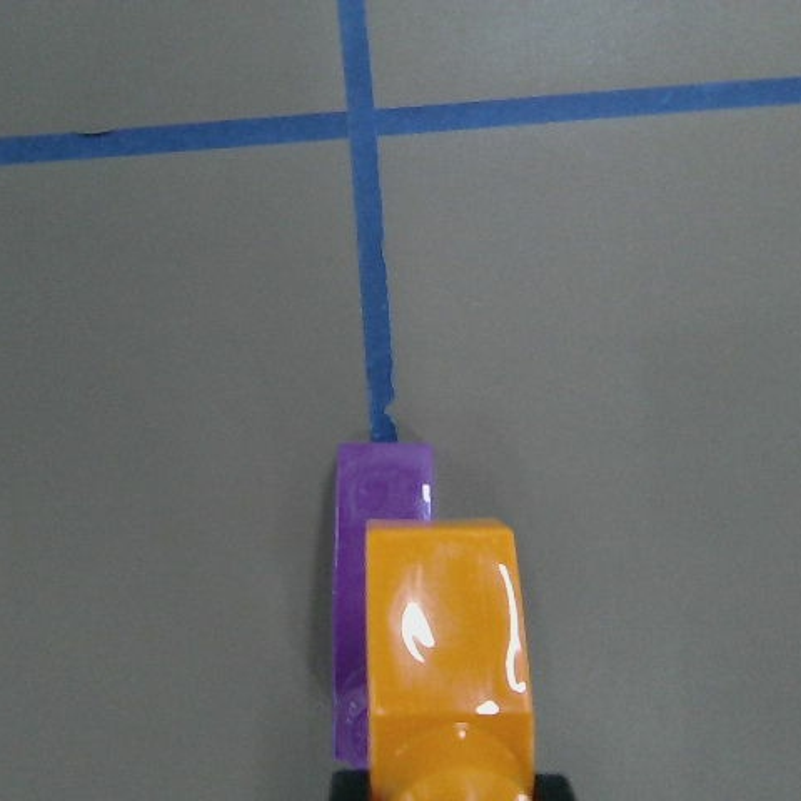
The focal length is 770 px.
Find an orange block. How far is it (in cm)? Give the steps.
Pixel: (446, 634)
Edges: (367, 660), (528, 660)
Span in the image = 528 - 367 = 161 px
True span ≈ 3.2 cm
Distance = focal length · true span / span in the image = 770 · 3.2 / 161 = 15.3 cm
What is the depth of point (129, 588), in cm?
26.9
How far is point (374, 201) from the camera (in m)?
0.28
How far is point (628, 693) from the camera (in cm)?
26.6
